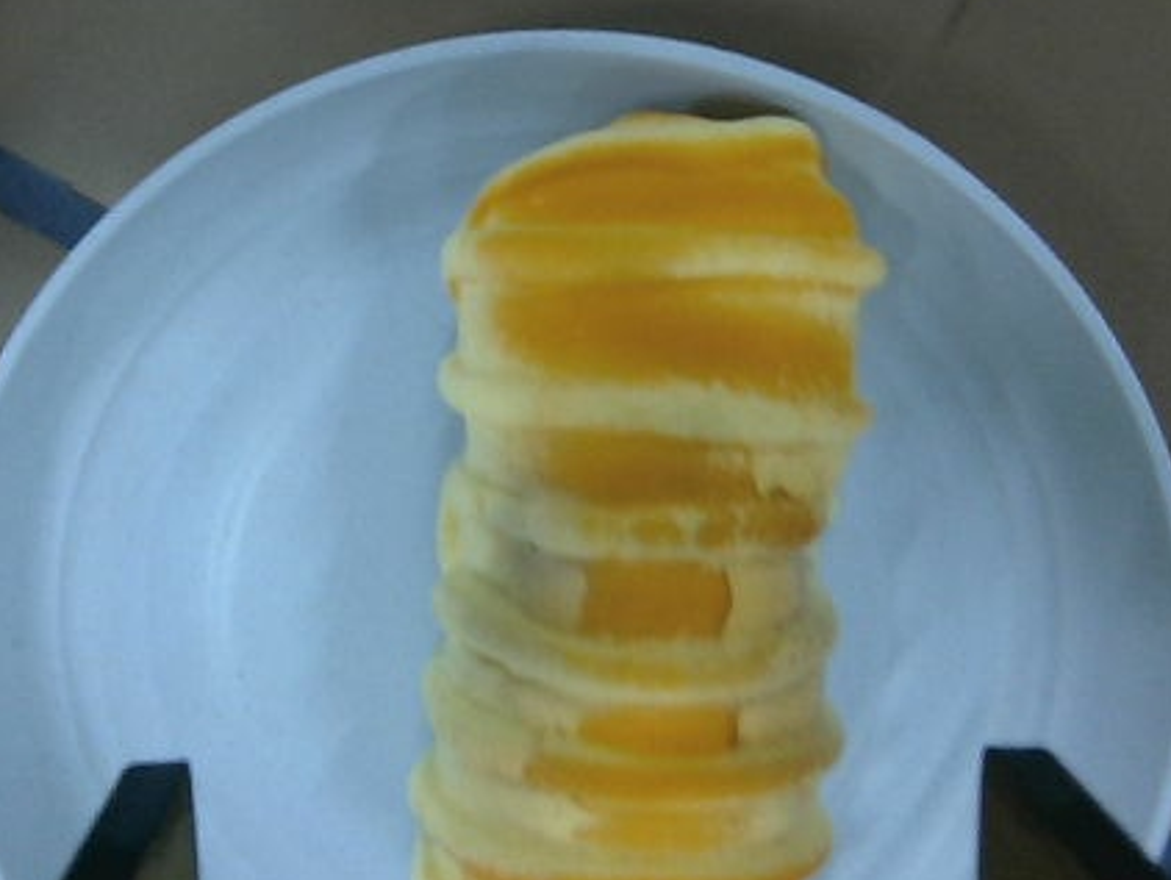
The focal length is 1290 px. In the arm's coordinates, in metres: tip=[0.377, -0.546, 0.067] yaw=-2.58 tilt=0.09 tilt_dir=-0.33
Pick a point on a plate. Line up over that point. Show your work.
Plate: at (184, 562)
Spot straight below the gripper: (576, 724)
Offset right in the image ≈ -0.068 m
Offset up in the image ≈ 0.013 m
Image right, in the arm's axes = (cos(yaw), sin(yaw)) = (cos(-2.58), sin(-2.58)) = (-0.846, -0.533)
Image up, in the arm's axes = (-sin(yaw), cos(yaw)) = (0.533, -0.846)
Move = offset right · image right + offset up · image up = -0.068 · (-0.846, -0.533) + 0.013 · (0.533, -0.846) = (0.064, 0.025) m
New position = tip + move = (0.377, -0.546) + (0.064, 0.025) = (0.441, -0.521) m
Length of the move = √(0.064² + 0.025²) = 0.069 m
Lined up to begin with (within 0.02 m)? 0.069 ≥ 0.02, so no
